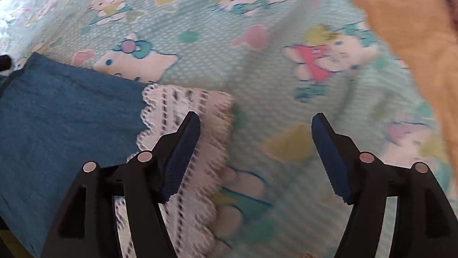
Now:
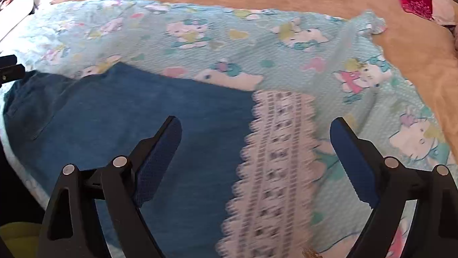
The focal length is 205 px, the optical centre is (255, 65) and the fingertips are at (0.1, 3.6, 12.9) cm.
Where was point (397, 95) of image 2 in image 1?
[384, 88]
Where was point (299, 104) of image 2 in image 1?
[205, 110]
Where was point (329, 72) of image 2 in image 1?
[278, 46]
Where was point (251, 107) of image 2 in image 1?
[140, 111]
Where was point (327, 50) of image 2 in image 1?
[277, 14]
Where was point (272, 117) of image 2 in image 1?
[165, 130]
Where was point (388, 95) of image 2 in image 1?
[369, 90]
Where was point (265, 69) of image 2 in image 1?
[183, 44]
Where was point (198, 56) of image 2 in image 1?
[111, 34]
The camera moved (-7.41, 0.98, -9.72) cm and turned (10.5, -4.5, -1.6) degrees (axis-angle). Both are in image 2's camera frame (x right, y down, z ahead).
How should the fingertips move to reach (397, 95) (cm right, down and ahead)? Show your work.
Same point in image 1: (384, 88)
Lens distortion: too large to triangulate
Depth by eye ≈ 24.8 cm
Right of the camera ≈ 21.0 cm
Down from the camera ≈ 4.5 cm
Offset = (right, down, depth) − fingertips = (21.0, 4.5, 24.8) − (0.1, 3.6, 12.9) = (20.9, 0.9, 11.9) cm
Between the fingers? no
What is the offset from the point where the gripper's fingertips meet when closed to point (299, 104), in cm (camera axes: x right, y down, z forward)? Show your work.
Same point in image 1: (205, 110)
Lens distortion: small
Corrected for the turn = (205, 110) rotated by (-10.5, 4.5, 1.6) degrees = (218, 149)
Shift in x = 218 − 299 = -81 px
Pixels from centre = 218 − 255 = -37 px
Depth = (focal length × move right − pixels from centre × move ahead) ÷ shift = (205 × (-7.41) − (-37) × (-9.72)) ÷ (-81) = (-1519.05 − 359.64) ÷ (-81) = -1878.69 ÷ (-81) = 23.2 cm
Right of the camera = (x − centre x) × depth ÷ focal length = (299 − 255) × 23.2 ÷ 205 = 5.0 cm
Down from the camera = (y − centre y) × depth ÷ focal length = (104 − 65) × 23.2 ÷ 205 = 4.4 cm
Offset = (right, down, depth) − fingertips = (5.0, 4.4, 23.2) − (0.1, 3.6, 12.9) = (4.9, 0.8, 10.3) cm
Between the fingers? no
